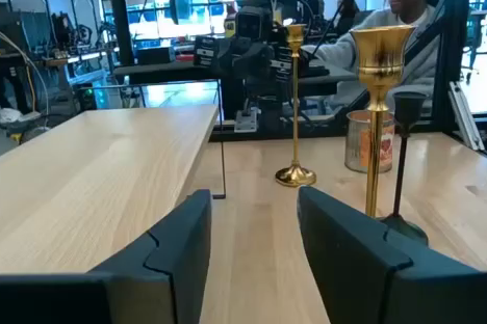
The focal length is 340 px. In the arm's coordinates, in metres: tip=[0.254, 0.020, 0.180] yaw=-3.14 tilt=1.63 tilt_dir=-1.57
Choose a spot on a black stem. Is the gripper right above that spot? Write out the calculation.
Black stem: pixel (403, 142)
Going straight down, the gripper lands at: (258, 309)
Offset right in the image ≈ 0.173 m
Offset up in the image ≈ 0.236 m
Image right, in the arm's axes = (cos(yaw), sin(yaw)) = (cos(-3.14), sin(-3.14)) = (-1.000, -0.002)
Image up, in the arm's axes = (-sin(yaw), cos(yaw)) = (0.002, -1.000)
Move = offset right · image right + offset up · image up = 0.173 · (-1.000, -0.002) + 0.236 · (0.002, -1.000) = (-0.173, -0.236) m
Goal = tip + move = (0.254, 0.020) + (-0.173, -0.236) = (0.081, -0.216) m
Length of the move = √((-0.173)² + (-0.236)²) = 0.293 m
Lined up (within 0.02 m)? 0.293 ≥ 0.02, so no
